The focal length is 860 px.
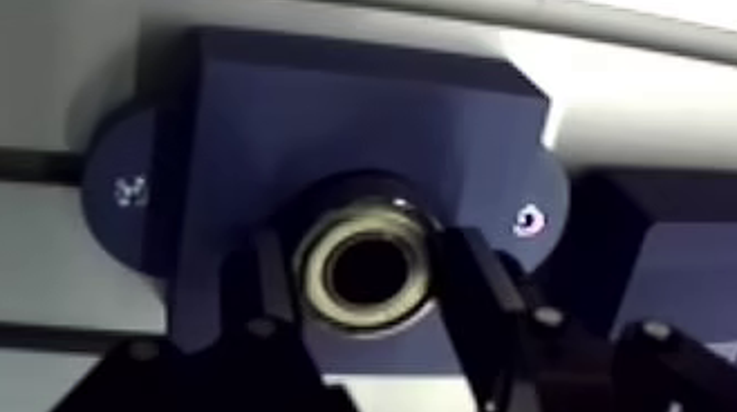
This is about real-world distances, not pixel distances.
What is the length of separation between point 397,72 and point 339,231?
35mm

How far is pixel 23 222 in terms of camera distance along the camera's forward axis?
19.4 centimetres

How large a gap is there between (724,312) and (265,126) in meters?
0.17

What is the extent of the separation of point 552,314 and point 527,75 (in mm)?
68

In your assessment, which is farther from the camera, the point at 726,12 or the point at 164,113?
the point at 726,12

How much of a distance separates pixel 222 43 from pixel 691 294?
15.9 cm

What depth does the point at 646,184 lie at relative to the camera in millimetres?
216

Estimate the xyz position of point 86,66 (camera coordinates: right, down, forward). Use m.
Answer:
(-0.061, -0.031, 0.179)

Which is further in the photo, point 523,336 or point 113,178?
point 113,178

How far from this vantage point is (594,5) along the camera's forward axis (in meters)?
0.21

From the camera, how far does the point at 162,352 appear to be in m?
0.13

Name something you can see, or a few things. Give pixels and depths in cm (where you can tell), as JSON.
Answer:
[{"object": "dark blue housing", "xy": [359, 119], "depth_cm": 17.4}, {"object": "metal ring bearing", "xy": [375, 269]}]

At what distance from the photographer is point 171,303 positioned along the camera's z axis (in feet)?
0.62

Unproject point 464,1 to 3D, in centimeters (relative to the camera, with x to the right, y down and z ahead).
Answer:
(2.3, -4.7, 19.7)

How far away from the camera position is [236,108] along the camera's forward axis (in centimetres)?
16.6

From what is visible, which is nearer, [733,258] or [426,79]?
[426,79]

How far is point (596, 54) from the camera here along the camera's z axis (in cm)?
20.7

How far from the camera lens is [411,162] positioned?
182 mm
